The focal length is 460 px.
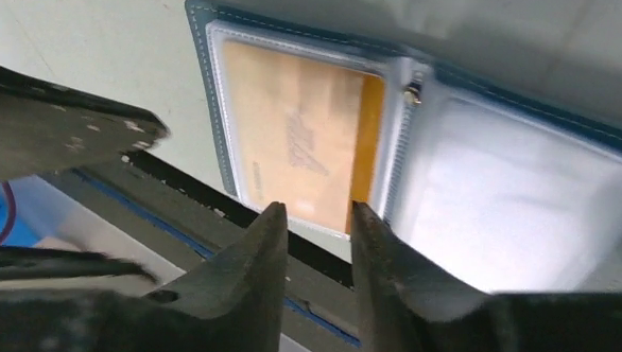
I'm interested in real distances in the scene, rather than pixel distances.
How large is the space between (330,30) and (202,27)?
57 mm

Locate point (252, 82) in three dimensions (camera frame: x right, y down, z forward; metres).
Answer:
(-0.022, -0.035, 0.168)

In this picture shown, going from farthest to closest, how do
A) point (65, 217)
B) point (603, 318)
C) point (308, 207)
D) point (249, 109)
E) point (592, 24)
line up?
point (65, 217), point (308, 207), point (249, 109), point (592, 24), point (603, 318)

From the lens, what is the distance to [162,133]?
0.474ft

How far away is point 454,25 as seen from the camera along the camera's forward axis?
0.12 m

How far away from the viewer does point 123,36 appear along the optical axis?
0.671ft

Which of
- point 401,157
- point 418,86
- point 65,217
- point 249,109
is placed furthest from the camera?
point 65,217

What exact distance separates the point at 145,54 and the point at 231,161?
0.06 metres

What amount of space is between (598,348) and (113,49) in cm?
23.0

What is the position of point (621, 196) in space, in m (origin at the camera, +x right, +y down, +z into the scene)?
(0.087, 0.006, 0.125)

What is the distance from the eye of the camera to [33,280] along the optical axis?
0.345ft

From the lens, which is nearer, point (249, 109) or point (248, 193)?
point (249, 109)

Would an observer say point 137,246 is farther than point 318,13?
Yes

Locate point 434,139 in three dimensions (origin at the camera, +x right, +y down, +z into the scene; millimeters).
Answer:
(40, -12, 145)

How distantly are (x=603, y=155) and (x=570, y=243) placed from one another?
0.04 m

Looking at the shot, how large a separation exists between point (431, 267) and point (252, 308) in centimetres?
3.7

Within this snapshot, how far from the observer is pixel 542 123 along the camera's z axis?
0.400 feet

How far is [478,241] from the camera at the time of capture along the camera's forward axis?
16.8 cm

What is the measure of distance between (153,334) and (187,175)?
234mm

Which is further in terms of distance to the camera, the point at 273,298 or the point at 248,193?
the point at 248,193

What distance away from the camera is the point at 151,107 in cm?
23.6

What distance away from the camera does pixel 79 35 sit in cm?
22.5

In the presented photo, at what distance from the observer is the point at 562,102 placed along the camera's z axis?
117 mm
